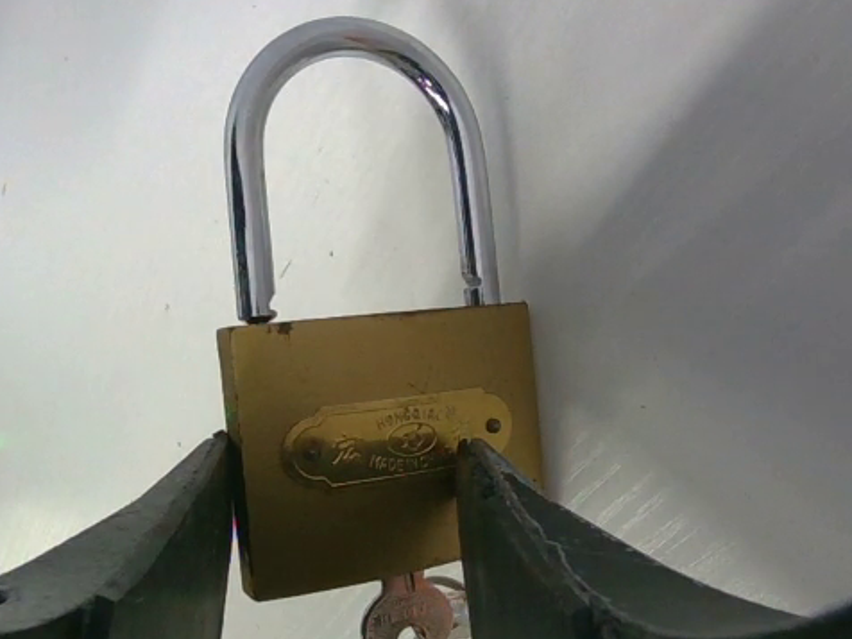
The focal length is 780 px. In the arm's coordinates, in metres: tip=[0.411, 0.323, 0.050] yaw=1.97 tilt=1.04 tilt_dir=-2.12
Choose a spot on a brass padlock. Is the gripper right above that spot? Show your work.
Brass padlock: at (383, 446)
Spot straight below the gripper: (345, 453)
Error right in the image ≈ 0.004 m
Error up in the image ≈ 0.001 m
Image right, in the arm's axes = (cos(yaw), sin(yaw)) = (cos(1.97), sin(1.97)) = (-0.389, 0.921)
Image up, in the arm's axes = (-sin(yaw), cos(yaw)) = (-0.921, -0.389)
Move = error right * image right + error up * image up = 0.004 * (-0.389, 0.921) + 0.001 * (-0.921, -0.389) = (-0.002, 0.003) m
Target = tip + move = (0.411, 0.323) + (-0.002, 0.003) = (0.409, 0.326) m
Distance to move = sqrt((-0.002)^2 + 0.003^2) = 0.004 m
Lined up (within 0.02 m)? 0.004 < 0.02, so yes
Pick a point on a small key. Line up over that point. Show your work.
Small key: at (408, 623)
Spot straight below the gripper: (345, 453)
Error right in the image ≈ -0.001 m
Error up in the image ≈ -0.041 m
Image right, in the arm's axes = (cos(yaw), sin(yaw)) = (cos(1.97), sin(1.97)) = (-0.389, 0.921)
Image up, in the arm's axes = (-sin(yaw), cos(yaw)) = (-0.921, -0.389)
Move = error right * image right + error up * image up = -0.001 * (-0.389, 0.921) + (-0.041) * (-0.921, -0.389) = (0.038, 0.015) m
Target = tip + move = (0.411, 0.323) + (0.038, 0.015) = (0.449, 0.338) m
Distance to move = sqrt(0.038^2 + 0.015^2) = 0.041 m
Already lined up (within 0.02 m)? 0.041 >= 0.02, so no
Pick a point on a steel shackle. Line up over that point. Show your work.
Steel shackle: at (353, 34)
Spot straight below the gripper: (345, 453)
Error right in the image ≈ -0.015 m
Error up in the image ≈ 0.086 m
Image right, in the arm's axes = (cos(yaw), sin(yaw)) = (cos(1.97), sin(1.97)) = (-0.389, 0.921)
Image up, in the arm's axes = (-sin(yaw), cos(yaw)) = (-0.921, -0.389)
Move = error right * image right + error up * image up = -0.015 * (-0.389, 0.921) + 0.086 * (-0.921, -0.389) = (-0.073, -0.047) m
Target = tip + move = (0.411, 0.323) + (-0.073, -0.047) = (0.338, 0.276) m
Distance to move = sqrt((-0.073)^2 + (-0.047)^2) = 0.087 m
Already lined up (within 0.02 m)? 0.087 >= 0.02, so no
